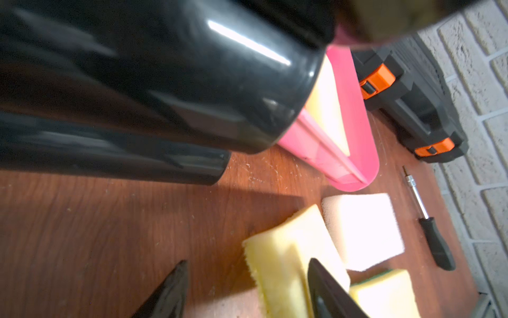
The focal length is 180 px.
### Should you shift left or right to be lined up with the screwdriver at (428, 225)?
right

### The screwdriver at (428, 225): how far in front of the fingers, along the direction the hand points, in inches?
6.9 inches

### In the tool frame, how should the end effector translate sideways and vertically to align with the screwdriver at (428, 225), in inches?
right by 12.6 inches / down by 5.8 inches

